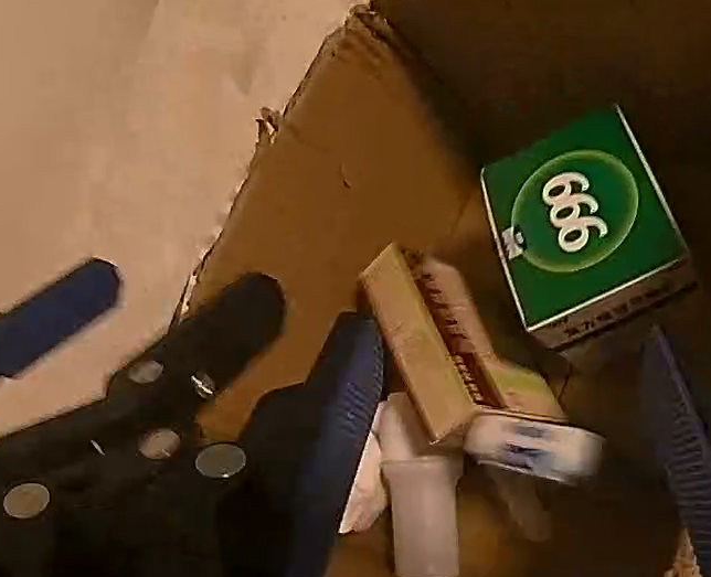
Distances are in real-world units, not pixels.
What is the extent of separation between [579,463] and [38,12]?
0.782m

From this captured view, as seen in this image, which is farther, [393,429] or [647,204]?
[393,429]

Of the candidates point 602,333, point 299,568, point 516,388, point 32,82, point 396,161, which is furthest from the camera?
point 32,82

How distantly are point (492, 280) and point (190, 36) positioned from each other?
1.573 feet

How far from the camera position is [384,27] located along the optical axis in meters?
0.328

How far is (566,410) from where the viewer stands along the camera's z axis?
0.316 m

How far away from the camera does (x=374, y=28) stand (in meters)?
0.328

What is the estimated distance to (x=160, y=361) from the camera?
13.6 cm

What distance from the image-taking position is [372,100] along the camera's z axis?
1.128ft

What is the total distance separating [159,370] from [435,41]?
25.1 centimetres

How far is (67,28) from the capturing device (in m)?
0.758

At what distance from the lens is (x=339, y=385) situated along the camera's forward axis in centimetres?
10.4

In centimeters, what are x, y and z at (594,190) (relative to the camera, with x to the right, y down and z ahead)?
(10.1, -4.1, 27.6)

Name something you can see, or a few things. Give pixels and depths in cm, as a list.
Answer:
- blue-and-white packet [534,446]: 25.3 cm
- tan carton [439,356]: 31.9 cm
- white vial [421,531]: 31.8 cm

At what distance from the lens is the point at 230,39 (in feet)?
2.095

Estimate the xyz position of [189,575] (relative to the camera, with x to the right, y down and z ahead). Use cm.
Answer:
(-1.9, 3.1, 6.8)

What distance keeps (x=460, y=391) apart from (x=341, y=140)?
13.6cm

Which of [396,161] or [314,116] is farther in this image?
[396,161]
